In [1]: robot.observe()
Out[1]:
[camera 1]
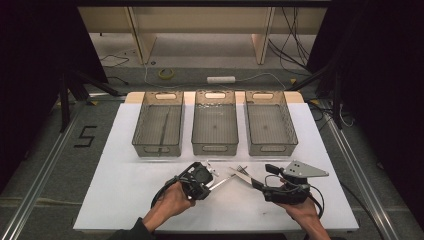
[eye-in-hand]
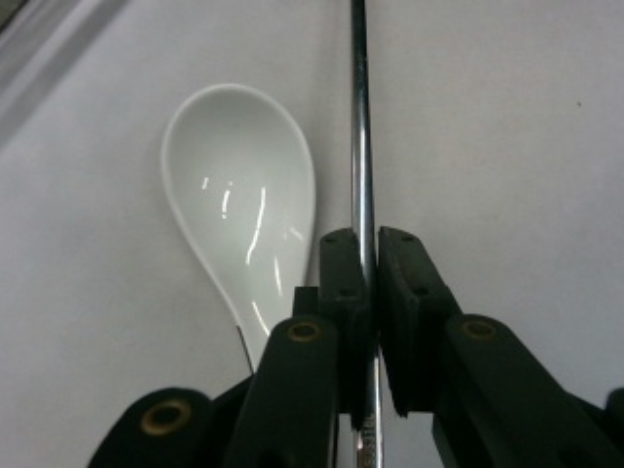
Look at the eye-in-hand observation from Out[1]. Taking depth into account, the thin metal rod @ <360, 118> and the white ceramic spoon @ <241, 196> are 46 millimeters apart.
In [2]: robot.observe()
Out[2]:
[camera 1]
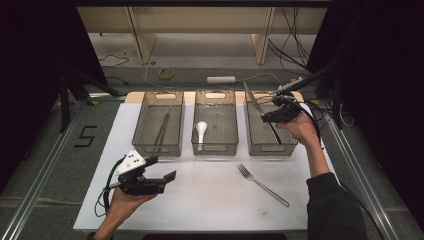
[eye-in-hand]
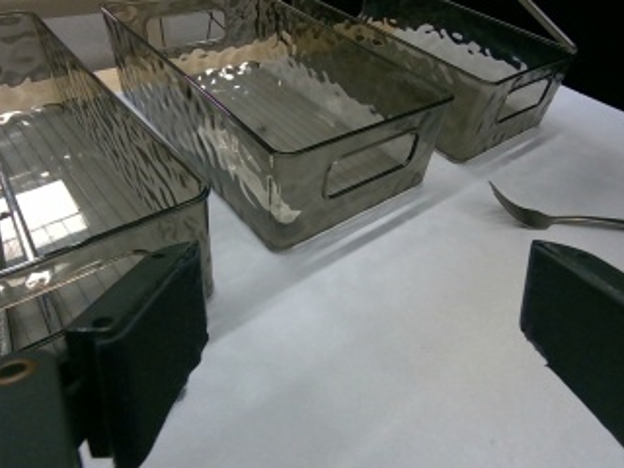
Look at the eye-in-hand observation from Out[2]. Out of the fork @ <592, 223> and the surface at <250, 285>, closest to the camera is the surface at <250, 285>.
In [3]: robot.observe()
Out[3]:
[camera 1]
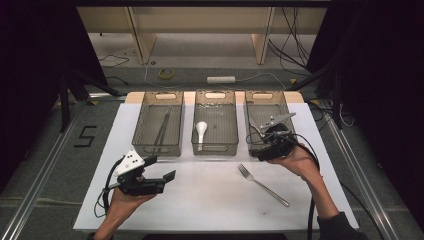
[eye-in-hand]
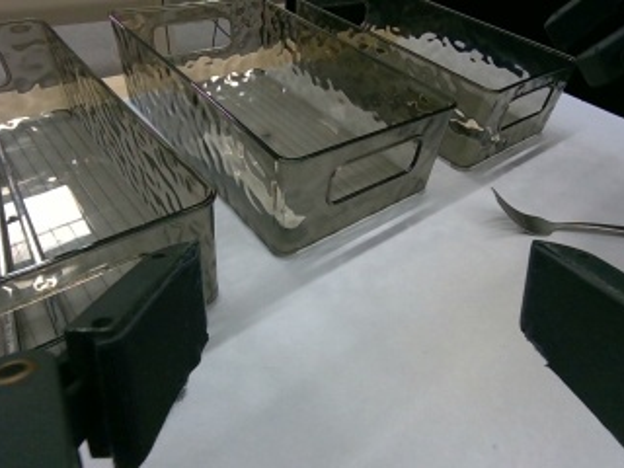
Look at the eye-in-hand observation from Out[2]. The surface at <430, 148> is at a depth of 315 millimeters.
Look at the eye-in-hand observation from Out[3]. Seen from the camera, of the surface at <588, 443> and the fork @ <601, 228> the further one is the fork @ <601, 228>.
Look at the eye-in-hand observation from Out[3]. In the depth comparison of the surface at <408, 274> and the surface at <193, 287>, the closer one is the surface at <193, 287>.
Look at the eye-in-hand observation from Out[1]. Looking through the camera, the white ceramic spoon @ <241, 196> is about 136 millimeters away.
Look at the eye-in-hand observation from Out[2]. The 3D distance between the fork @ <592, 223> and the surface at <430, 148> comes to 145 millimeters.
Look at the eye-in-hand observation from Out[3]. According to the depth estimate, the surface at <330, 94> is 403 millimeters from the camera.
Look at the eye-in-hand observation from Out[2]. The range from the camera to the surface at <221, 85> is 433 millimeters.
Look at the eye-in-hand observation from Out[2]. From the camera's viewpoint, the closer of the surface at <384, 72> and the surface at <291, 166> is the surface at <291, 166>.
